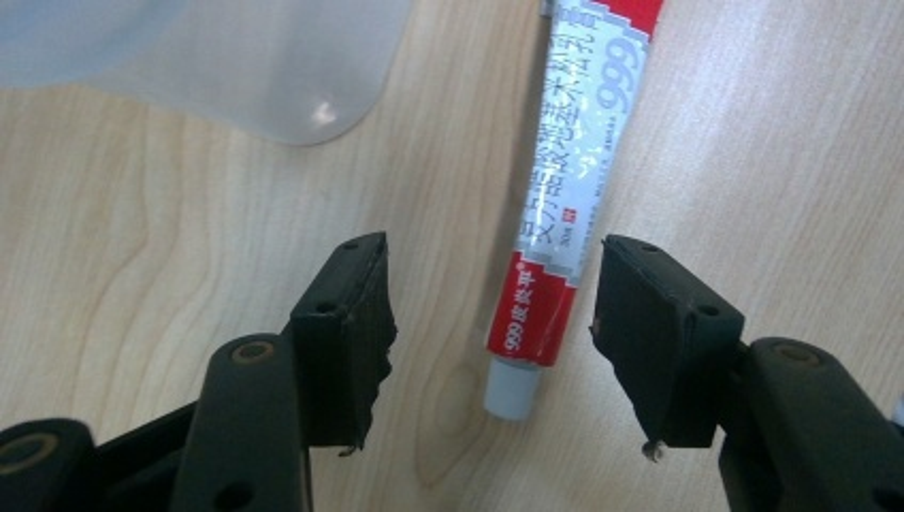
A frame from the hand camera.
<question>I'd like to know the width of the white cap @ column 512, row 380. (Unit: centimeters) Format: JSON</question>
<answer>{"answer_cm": 1.3}</answer>
